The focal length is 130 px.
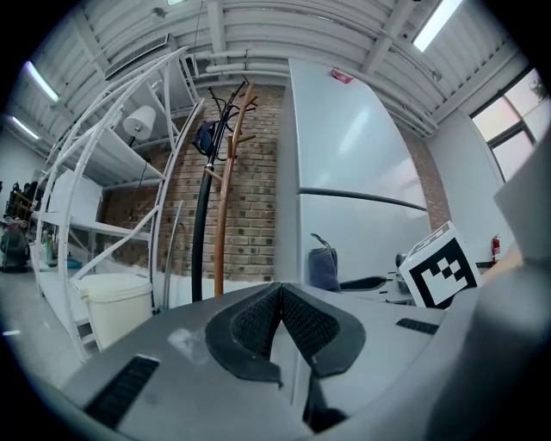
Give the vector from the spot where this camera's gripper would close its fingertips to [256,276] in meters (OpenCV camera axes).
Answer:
(-0.143, 0.298, 0.662)

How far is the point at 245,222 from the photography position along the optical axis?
2.733 ft

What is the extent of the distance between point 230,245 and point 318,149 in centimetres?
72.7

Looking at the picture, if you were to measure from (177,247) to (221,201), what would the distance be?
60.9 cm

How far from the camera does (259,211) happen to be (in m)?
0.86

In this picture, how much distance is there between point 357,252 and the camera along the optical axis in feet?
0.77

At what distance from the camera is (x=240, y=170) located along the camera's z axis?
2.975 ft

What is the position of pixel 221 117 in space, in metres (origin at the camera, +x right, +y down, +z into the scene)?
(-0.366, -0.664, 0.673)

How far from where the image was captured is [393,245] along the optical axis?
251 millimetres

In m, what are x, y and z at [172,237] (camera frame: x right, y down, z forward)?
(-0.626, 0.099, 0.646)

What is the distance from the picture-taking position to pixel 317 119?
0.30m

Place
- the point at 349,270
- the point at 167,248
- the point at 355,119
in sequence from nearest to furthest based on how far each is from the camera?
1. the point at 349,270
2. the point at 355,119
3. the point at 167,248

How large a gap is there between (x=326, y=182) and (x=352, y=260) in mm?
166

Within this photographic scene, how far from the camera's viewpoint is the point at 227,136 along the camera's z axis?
95.9cm

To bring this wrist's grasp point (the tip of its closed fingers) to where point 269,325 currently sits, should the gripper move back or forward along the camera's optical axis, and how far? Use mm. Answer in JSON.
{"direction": "back", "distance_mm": 21}

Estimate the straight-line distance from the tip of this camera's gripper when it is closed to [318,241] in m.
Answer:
0.14

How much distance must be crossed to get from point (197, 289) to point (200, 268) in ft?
0.33

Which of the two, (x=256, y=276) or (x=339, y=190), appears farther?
(x=256, y=276)

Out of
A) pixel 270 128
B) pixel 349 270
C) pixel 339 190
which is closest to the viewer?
pixel 349 270

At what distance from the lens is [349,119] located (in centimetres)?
33.0

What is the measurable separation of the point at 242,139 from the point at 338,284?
629 mm

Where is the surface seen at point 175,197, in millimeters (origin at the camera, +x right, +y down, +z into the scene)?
(-759, -169, 807)

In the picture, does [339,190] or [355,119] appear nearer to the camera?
[339,190]

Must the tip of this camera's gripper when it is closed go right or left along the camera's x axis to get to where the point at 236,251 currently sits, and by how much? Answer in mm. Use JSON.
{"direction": "left", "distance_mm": 274}

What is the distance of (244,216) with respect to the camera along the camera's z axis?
2.758 ft

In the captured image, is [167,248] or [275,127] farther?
[275,127]

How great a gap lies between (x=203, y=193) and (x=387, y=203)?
0.71 m
